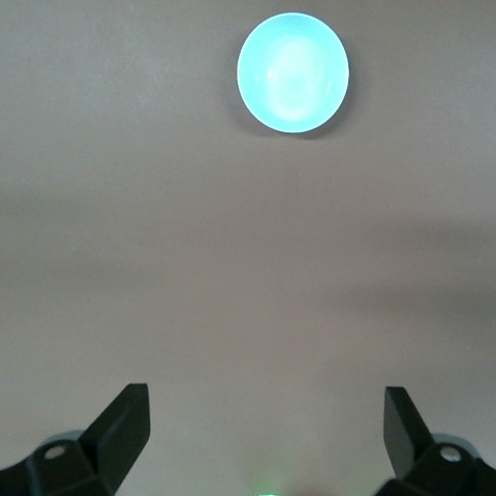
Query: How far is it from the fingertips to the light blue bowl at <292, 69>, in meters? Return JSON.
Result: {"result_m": 0.401}
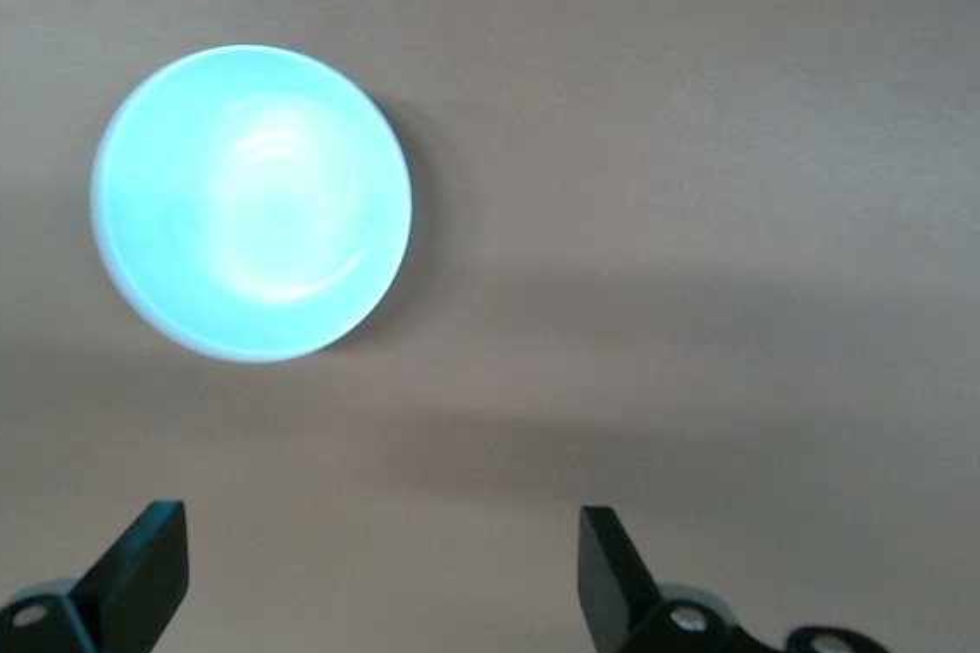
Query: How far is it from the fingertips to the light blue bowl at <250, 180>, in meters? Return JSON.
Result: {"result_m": 0.179}
